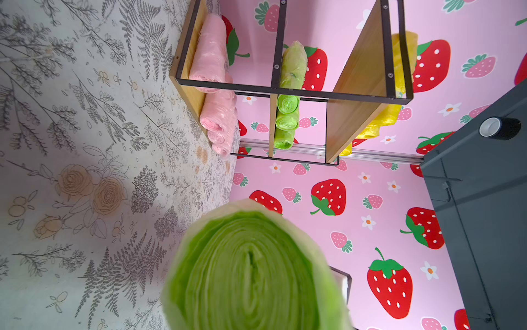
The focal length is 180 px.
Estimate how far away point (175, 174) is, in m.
0.333
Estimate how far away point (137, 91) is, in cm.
22.7
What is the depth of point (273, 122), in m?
0.373
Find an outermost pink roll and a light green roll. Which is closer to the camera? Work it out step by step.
Outermost pink roll: at (207, 70), depth ≈ 32.0 cm
Light green roll: at (286, 123), depth ≈ 39.4 cm
Depths: 32.0 < 39.4
Closer: outermost pink roll
